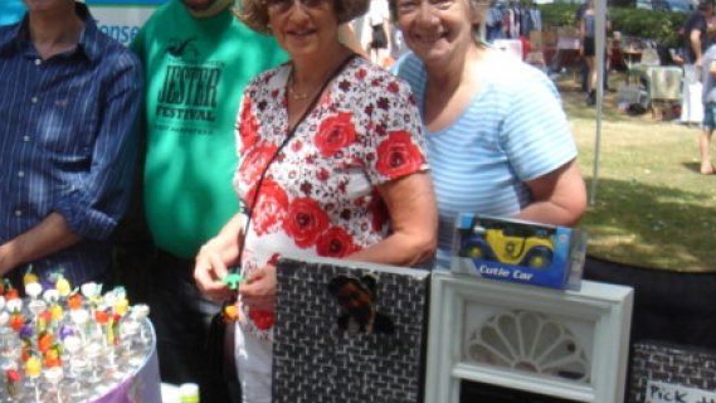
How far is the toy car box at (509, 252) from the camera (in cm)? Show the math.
Opposite edges: (452, 241), (584, 261)
True span ≈ 17.0 cm
Span in the image = √((584 − 452)² + (261 − 241)²) = 134 px
Focal length ≈ 1020 px
Distance from the camera = focal length × true span / span in the image = 1020 × 17.0 / 134 = 129.4 cm
